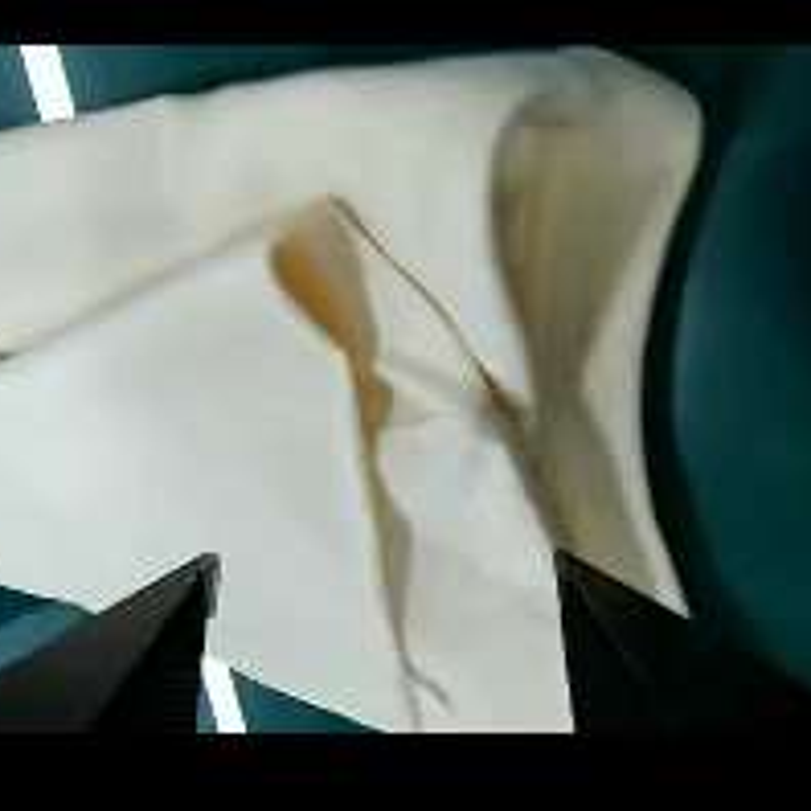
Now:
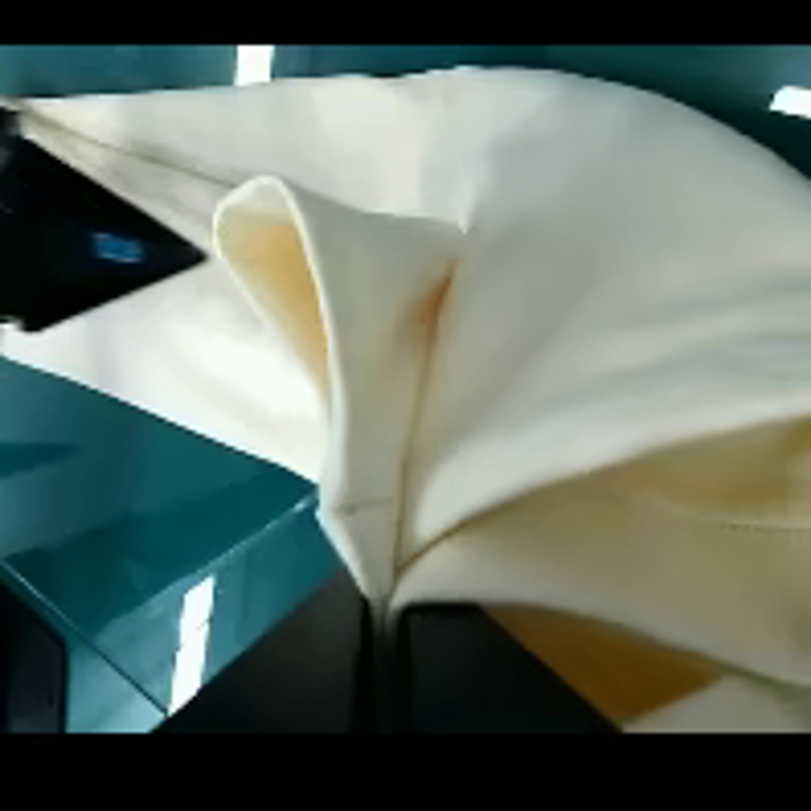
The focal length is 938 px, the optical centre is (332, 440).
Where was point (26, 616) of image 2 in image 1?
out of view
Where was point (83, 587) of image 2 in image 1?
out of view
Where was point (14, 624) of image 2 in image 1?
out of view
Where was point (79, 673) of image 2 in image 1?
out of view
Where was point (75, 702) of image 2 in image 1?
out of view
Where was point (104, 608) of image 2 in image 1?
out of view
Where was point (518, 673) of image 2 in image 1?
on the gripper
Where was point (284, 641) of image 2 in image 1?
on the gripper
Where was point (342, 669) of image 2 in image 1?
on the gripper
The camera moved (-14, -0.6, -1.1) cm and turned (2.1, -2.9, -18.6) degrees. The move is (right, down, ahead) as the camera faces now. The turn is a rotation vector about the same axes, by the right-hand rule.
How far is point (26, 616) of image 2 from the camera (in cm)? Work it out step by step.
Match in image 1: out of view, so can't triangulate
Estimated depth ≈ 72.8 cm
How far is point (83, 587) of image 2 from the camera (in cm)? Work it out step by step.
Match in image 1: out of view, so can't triangulate
Estimated depth ≈ 65.7 cm
